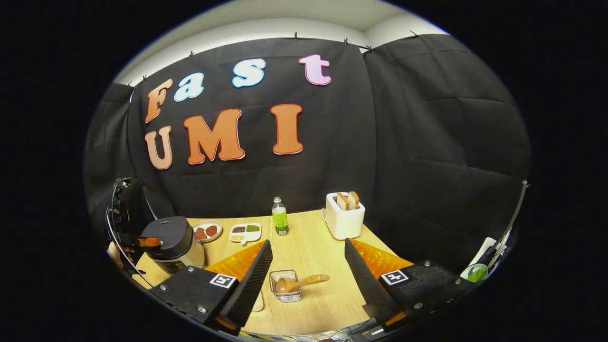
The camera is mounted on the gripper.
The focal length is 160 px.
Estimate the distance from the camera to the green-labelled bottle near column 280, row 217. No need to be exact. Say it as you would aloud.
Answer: six hundred twenty-three millimetres
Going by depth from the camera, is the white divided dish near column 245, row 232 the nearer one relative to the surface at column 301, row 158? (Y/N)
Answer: Y
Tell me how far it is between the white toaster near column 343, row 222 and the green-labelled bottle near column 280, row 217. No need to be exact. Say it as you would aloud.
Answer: two hundred sixty-four millimetres
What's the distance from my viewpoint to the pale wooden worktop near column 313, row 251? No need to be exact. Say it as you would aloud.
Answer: five hundred twenty-two millimetres
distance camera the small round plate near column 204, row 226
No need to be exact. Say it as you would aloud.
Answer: six hundred eighty-four millimetres
